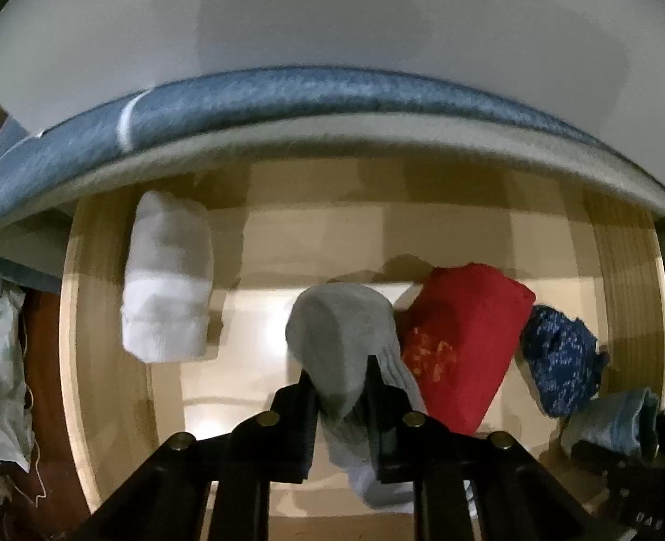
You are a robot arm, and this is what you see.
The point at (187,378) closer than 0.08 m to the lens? no
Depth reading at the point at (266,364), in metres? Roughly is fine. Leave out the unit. 0.17
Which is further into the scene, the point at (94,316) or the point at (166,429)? point at (166,429)
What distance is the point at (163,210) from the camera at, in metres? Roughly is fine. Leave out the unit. 0.13
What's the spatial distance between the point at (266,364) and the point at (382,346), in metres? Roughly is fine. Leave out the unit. 0.09
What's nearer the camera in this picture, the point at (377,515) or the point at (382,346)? point at (382,346)
